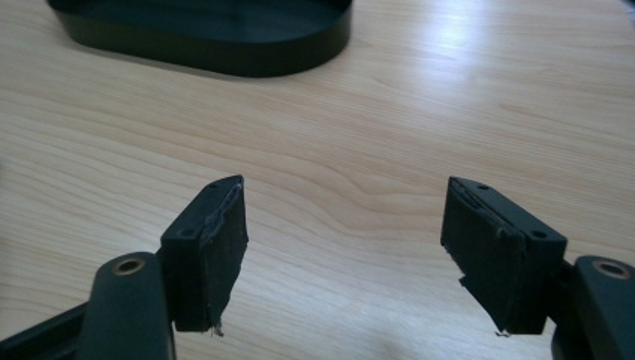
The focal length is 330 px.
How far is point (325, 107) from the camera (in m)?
0.235
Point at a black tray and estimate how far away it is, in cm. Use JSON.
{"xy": [279, 48], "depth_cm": 24.1}
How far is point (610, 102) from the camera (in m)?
0.233
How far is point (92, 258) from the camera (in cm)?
16.3
